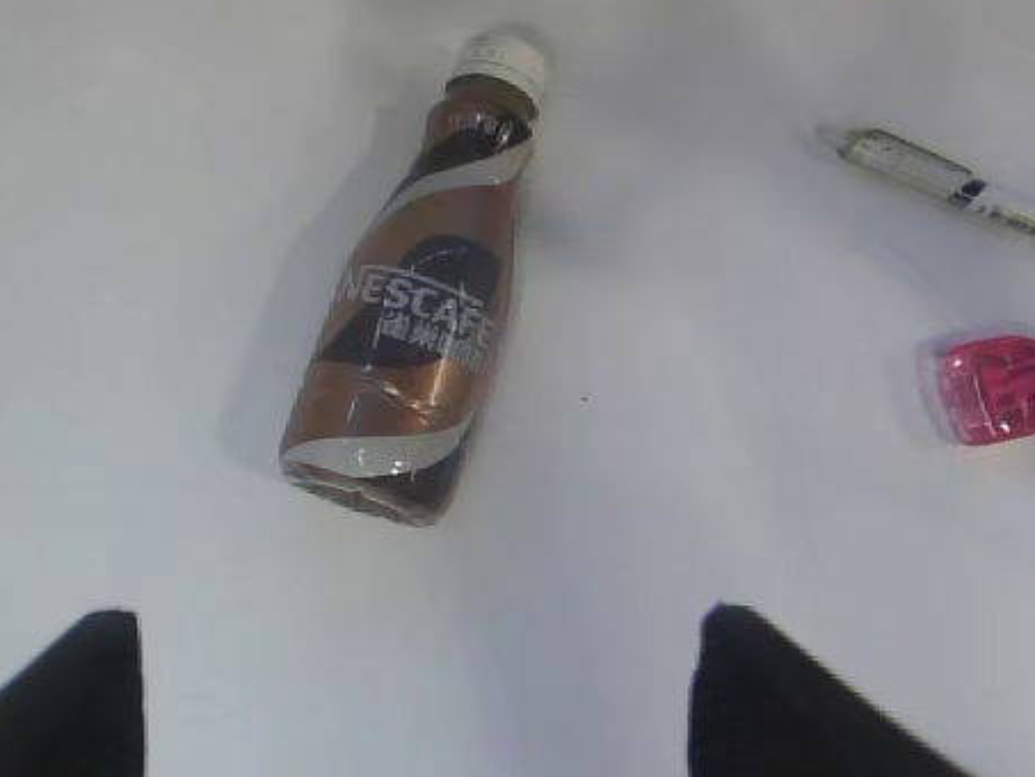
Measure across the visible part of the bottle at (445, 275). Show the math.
True size ≈ 5.2 cm
Edges: (360, 246), (511, 299)
Size in the image = √((511 − 360)² + (299 − 246)²) = 160 px
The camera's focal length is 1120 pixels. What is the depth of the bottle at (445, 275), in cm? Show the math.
Distance = focal length × true size / size in the image = 1120 × 5.2 / 160 = 36.4 cm
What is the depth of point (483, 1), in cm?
42.4
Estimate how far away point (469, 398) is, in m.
0.352
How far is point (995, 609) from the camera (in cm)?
40.6
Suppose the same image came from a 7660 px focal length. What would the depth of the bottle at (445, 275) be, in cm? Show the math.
Distance = focal length × true size / size in the image = 7660 × 5.2 / 160 = 248.9 cm
